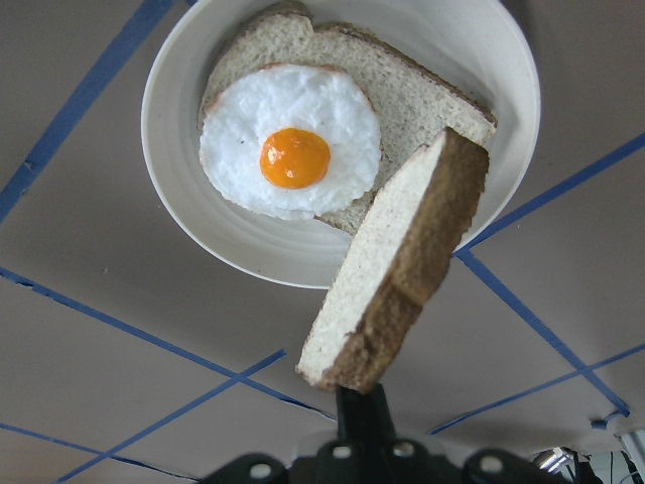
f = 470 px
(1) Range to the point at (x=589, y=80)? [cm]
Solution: 24.5 centimeters.
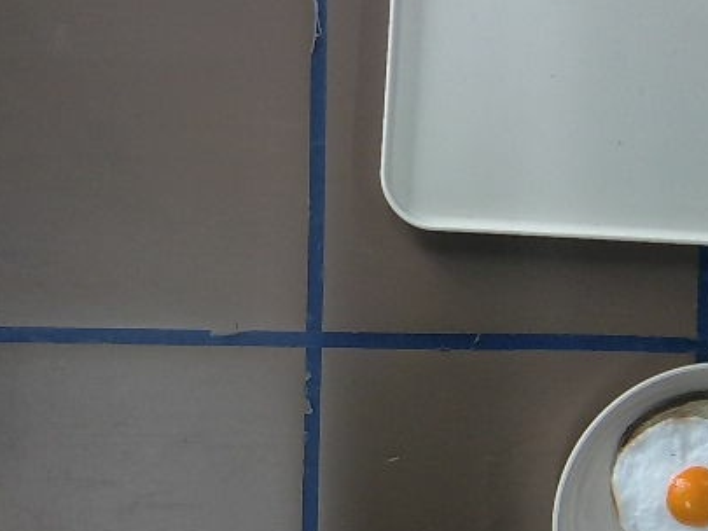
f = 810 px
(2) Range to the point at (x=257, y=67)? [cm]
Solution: 50.7 centimeters.
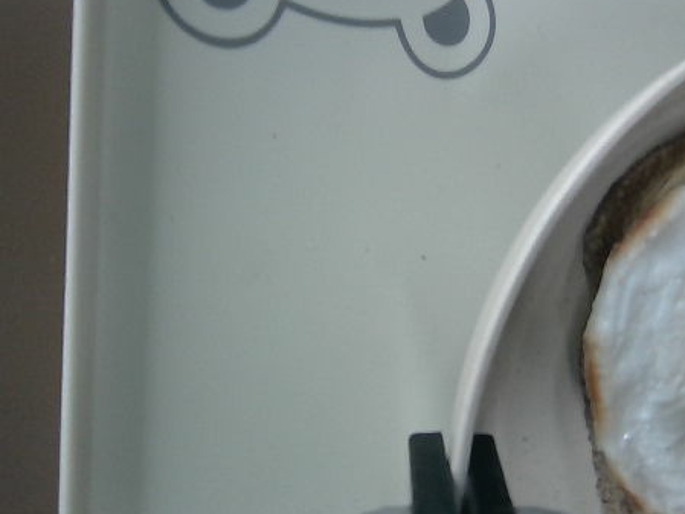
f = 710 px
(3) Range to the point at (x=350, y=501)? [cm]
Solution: 22.3 centimeters.
